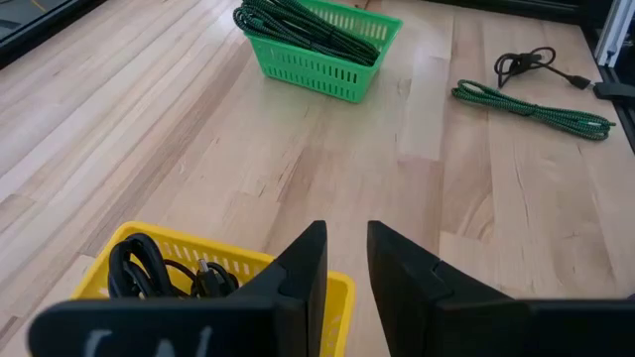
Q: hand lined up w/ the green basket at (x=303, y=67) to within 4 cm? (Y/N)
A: N
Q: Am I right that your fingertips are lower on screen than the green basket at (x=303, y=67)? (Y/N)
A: Y
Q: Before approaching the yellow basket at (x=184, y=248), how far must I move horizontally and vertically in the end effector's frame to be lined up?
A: left by 9.7 cm, down by 5.4 cm
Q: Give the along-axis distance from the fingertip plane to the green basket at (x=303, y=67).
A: ~27.7 cm
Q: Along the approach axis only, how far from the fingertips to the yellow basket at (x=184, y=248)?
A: ~7.9 cm
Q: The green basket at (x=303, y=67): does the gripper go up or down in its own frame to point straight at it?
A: up
